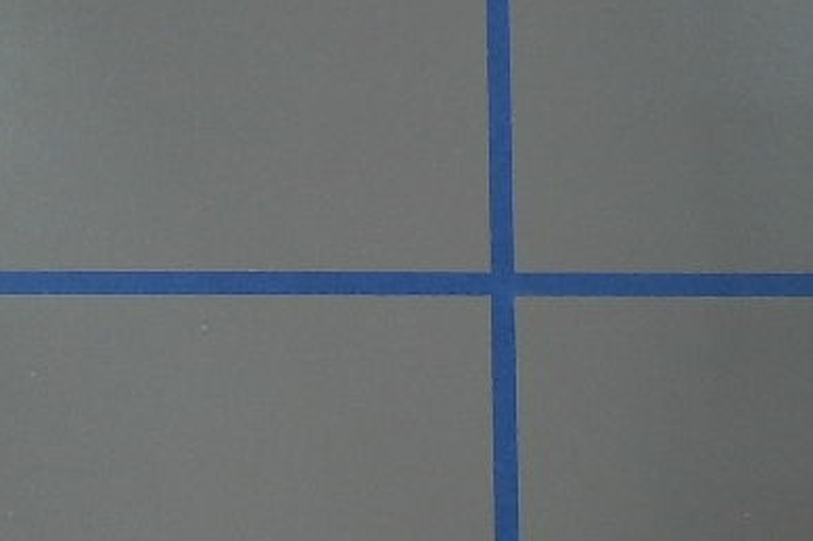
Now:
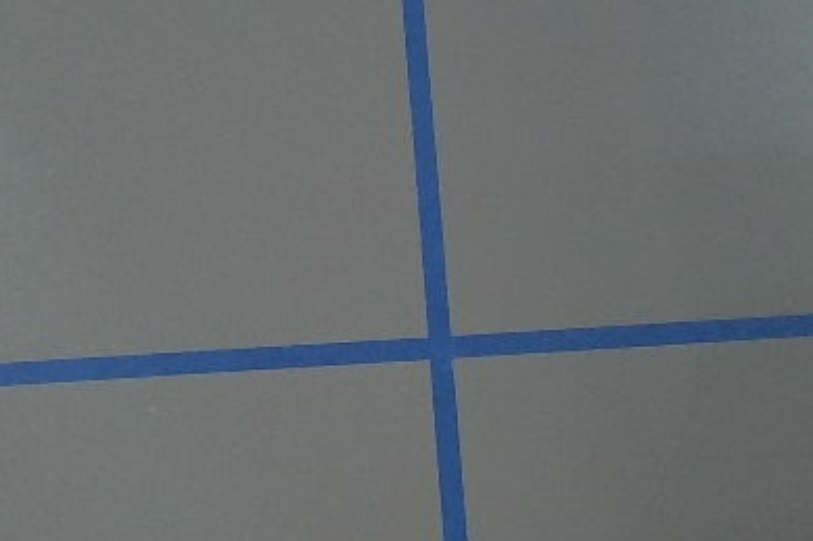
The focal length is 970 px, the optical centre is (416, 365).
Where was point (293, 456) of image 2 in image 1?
[346, 385]
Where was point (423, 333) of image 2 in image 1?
[486, 268]
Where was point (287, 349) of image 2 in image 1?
[345, 276]
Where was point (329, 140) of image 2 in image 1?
[400, 62]
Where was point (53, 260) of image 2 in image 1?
[110, 168]
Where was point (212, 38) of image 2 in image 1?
out of view
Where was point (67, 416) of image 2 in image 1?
[118, 330]
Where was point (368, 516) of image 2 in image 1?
[419, 451]
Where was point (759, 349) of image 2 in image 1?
out of view
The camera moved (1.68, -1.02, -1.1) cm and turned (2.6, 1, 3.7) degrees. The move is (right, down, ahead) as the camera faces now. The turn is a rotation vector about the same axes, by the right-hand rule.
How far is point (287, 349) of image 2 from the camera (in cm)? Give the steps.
Match in image 1: (345, 276)
Lens distortion: small
Corrected for the turn = (345, 276) rotated by (-2.6, -1, -3.7) degrees = (324, 325)
Disparity in x = 324 - 287 = 37 px
Pixels from centre = 324 - 416 = -92 px
Depth = (focal length * move right - pixels from centre * move ahead) / disparity = (970 * 1.68 - (-92) * (-1.1)) / 37 = (1629.6 - 101.2) / 37 = 1528.4 / 37 = 41.3 cm
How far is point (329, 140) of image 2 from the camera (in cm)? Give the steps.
Match in image 1: (400, 62)
Lens distortion: small
Corrected for the turn = (400, 62) rotated by (-2.6, -1, -3.7) degrees = (366, 112)
Disparity in x = 366 - 329 = 37 px
Pixels from centre = 366 - 416 = -50 px
Depth = (focal length * move right - pixels from centre * move ahead) / disparity = (970 * 1.68 - (-50) * (-1.1)) / 37 = (1629.6 - 55) / 37 = 1574.6 / 37 = 42.6 cm
